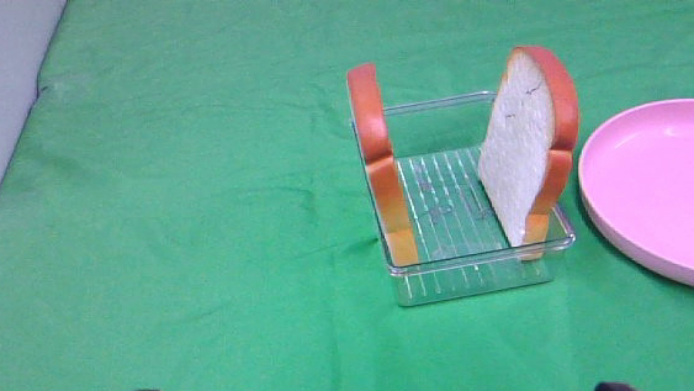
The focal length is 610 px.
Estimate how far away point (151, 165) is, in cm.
58.5
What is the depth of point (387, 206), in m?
0.42
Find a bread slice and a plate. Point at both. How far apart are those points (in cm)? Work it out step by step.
Bread slice: pixel (524, 167), depth: about 43.8 cm
Plate: pixel (676, 173), depth: about 51.4 cm
Offset across the image: about 14.5 cm
Depth offset = 51.4 - 43.8 = 7.6 cm
Straight-line distance = sqrt(offset across the image^2 + depth offset^2) = sqrt(14.5^2 + 7.6^2) = 16.4 cm
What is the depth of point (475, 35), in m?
0.70
